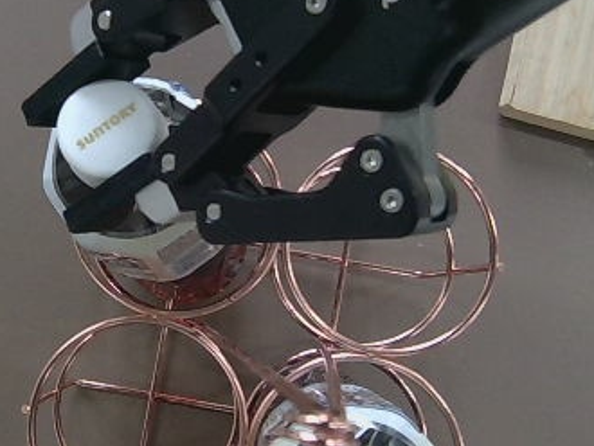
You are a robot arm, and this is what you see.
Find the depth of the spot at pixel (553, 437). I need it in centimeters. 47
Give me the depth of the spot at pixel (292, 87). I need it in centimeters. 19
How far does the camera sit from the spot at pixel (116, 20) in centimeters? 21
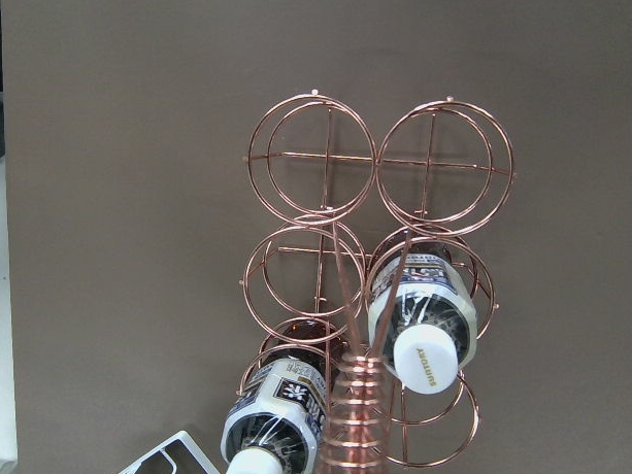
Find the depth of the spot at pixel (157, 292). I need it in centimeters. 48
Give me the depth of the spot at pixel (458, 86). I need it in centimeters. 42
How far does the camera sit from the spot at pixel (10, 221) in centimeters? 48
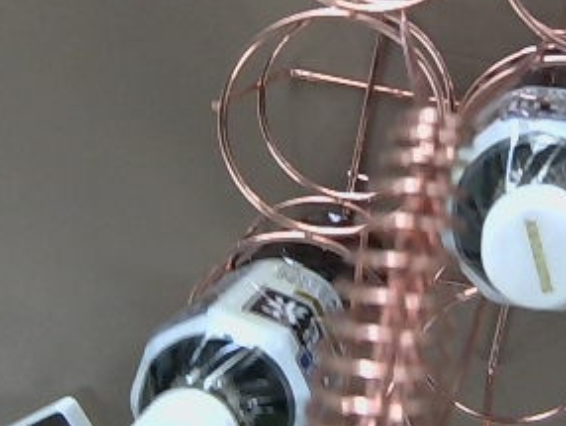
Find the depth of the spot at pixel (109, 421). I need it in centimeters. 52
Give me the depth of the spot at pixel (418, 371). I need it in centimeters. 34
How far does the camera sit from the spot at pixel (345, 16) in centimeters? 43
